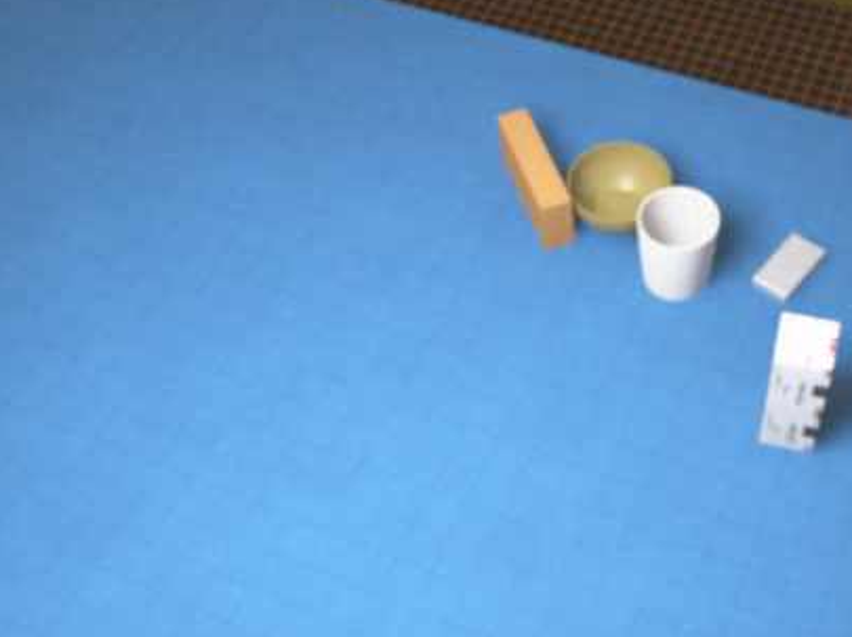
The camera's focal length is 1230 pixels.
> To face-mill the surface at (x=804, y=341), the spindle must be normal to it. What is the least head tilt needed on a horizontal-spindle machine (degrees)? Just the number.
90
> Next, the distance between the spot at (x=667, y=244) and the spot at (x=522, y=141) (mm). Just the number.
156
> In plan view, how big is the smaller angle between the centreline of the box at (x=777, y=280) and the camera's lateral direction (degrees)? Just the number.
47
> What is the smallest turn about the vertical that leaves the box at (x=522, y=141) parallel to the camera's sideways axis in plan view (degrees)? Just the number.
73
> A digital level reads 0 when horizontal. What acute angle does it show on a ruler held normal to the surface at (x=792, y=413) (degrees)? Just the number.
0
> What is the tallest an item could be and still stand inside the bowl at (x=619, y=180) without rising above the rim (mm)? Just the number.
40
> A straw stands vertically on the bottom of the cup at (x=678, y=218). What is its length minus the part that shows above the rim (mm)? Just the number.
72
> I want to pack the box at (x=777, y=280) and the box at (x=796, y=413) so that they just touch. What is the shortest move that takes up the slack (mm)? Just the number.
93
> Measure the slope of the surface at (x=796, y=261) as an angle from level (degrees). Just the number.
1
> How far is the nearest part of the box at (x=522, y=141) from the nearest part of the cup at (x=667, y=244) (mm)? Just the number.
63
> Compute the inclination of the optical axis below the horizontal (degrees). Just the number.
55
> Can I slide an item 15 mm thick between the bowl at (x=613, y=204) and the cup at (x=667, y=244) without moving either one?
no
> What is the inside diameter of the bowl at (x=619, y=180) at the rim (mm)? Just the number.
87
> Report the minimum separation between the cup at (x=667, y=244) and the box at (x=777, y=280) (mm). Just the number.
37
